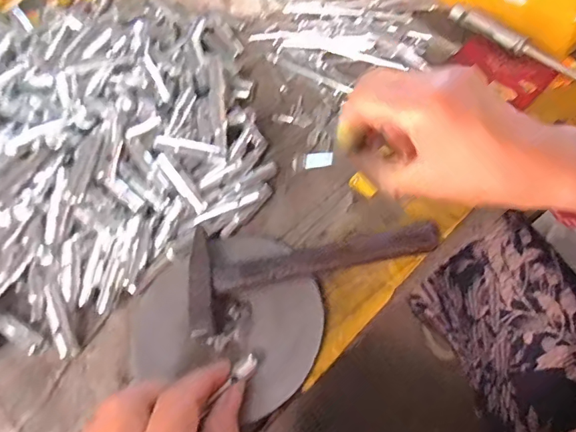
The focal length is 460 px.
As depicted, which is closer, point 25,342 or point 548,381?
point 25,342

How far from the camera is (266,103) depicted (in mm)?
424

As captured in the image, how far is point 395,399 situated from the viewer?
0.860 metres

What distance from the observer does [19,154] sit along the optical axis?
0.357 metres

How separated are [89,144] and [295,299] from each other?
190mm

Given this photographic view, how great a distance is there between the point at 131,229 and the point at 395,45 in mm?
273

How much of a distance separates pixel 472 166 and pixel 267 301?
0.165 m

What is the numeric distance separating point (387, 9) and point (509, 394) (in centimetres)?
39.4

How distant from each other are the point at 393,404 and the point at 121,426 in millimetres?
714

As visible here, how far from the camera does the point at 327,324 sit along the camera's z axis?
32.1 centimetres

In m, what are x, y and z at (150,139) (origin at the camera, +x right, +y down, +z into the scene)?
(-0.099, -0.058, 0.376)

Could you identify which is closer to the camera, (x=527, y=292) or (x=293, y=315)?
(x=293, y=315)

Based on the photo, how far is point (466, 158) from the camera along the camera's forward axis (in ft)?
0.832

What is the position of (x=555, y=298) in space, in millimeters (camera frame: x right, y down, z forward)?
(250, 77, 395)

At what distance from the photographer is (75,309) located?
1.188 feet

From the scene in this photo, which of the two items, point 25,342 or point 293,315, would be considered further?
point 25,342

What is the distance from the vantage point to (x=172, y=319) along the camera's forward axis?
34.1 cm

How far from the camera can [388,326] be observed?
2.905ft

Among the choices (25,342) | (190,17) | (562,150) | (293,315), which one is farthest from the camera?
(190,17)

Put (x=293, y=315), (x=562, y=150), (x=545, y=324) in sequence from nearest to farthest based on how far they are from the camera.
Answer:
1. (x=562, y=150)
2. (x=293, y=315)
3. (x=545, y=324)

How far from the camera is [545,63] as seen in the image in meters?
0.378

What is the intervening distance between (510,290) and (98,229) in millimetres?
344

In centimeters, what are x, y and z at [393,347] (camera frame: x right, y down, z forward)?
(21.0, 25.4, 87.8)
